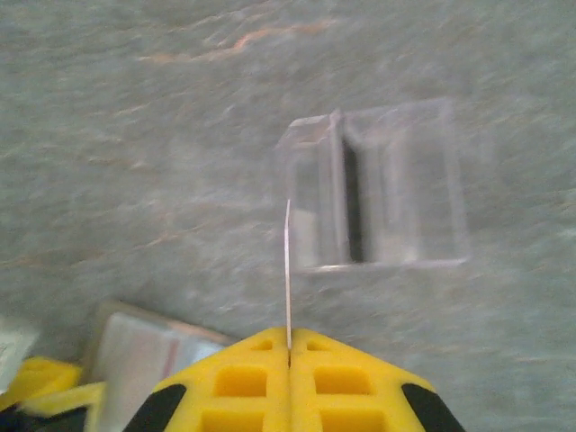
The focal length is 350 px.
From the viewpoint of this photo, the spot at column 187, row 348 is 26.3 centimeters away.
Judging by eye, the spot at column 499, row 83 is 28.3 centimeters from the camera.
Out of the spot at column 119, row 105 and the spot at column 364, row 321, the one further from the camera is the spot at column 119, row 105.
